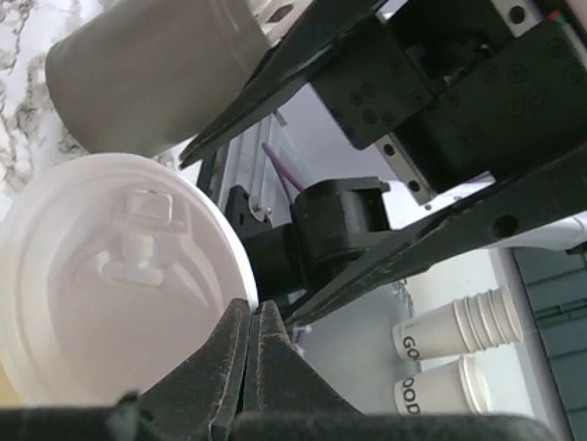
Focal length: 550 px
Operator: What's the distance to the point at (118,364) from the camera position? Tell me briefly.
Robot: The point at (118,364) sits 16.8 centimeters from the camera.
Operator: Depth estimate for the point at (480,59), please. Use a full sentence.
Robot: The picture puts the point at (480,59) at a depth of 21.0 centimeters.
Operator: What's the depth of the point at (549,373) in this frame? Use a full sentence.
Robot: From the viewpoint of this photo, the point at (549,373) is 229.8 centimeters away.
Operator: Which is nearer to the camera, would you say: the point at (190,149) or the point at (355,325)? Use a full sentence.
Robot: Comparing the point at (190,149) and the point at (355,325), the smaller distance from the camera belongs to the point at (190,149).
Operator: Say the depth of the point at (520,359). Use a full sentence.
Robot: From where the picture was taken, the point at (520,359) is about 238.6 centimeters away.
Operator: What's the z-distance of the point at (378,382) from the camera? Use a full sentence.
Robot: From where the picture was taken, the point at (378,382) is about 75.7 centimeters away.
